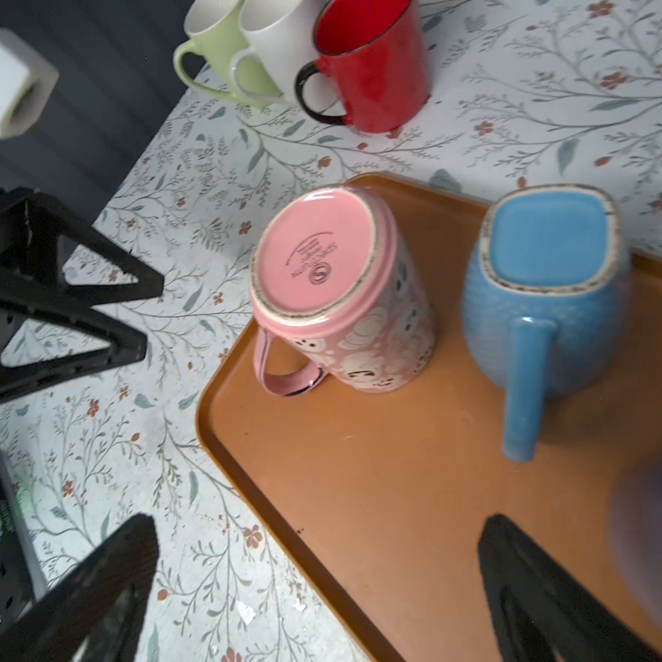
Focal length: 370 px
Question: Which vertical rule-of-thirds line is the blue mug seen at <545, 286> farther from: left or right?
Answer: left

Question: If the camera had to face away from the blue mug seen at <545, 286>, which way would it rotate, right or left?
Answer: left

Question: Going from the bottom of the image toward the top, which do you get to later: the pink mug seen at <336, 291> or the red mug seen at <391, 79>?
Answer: the red mug

